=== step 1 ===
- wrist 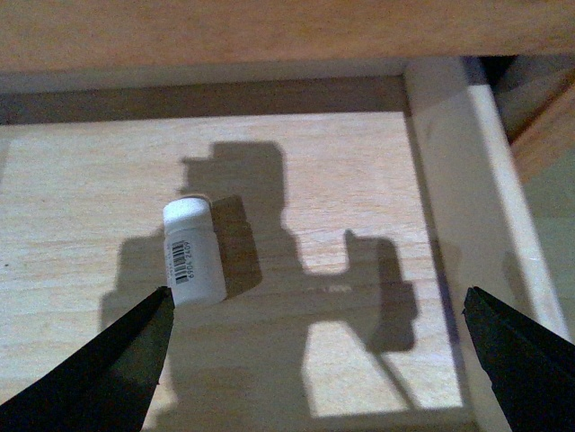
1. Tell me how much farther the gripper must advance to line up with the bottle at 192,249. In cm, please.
Ignoring sideways offset, the bottle at 192,249 is ahead of the fingertips along the gripper's pointing direction by 8.0 centimetres.
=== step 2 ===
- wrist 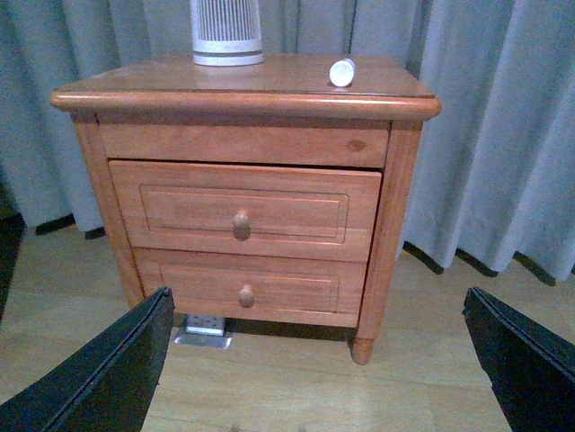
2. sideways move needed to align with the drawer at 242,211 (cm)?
I need to move sideways to line up with the drawer at 242,211, and the move is 7.4 centimetres to the left.
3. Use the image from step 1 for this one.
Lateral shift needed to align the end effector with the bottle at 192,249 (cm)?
Measured left/right from the fingertips, the bottle at 192,249 sits 5.8 centimetres to the left.
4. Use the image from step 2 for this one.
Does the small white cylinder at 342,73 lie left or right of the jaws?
With respect to the fingers, the small white cylinder at 342,73 is located on the right.
